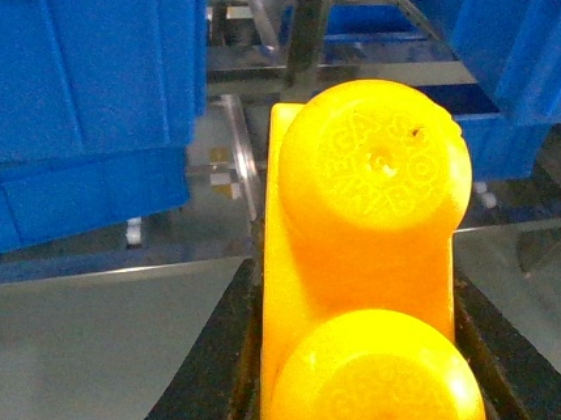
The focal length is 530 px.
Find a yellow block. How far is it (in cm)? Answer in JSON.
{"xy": [370, 229], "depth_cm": 6.9}
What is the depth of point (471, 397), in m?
0.065
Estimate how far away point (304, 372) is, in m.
0.067
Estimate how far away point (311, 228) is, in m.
0.072
